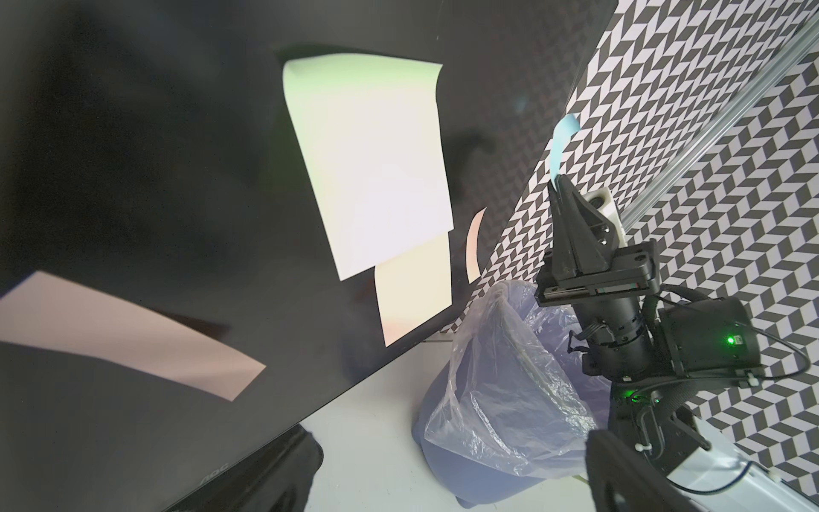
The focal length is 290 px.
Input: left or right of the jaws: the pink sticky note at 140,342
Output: left
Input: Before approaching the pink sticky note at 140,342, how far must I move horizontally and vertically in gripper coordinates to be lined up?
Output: left 97 mm, then up 23 mm
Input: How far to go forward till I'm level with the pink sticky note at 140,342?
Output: 14 mm
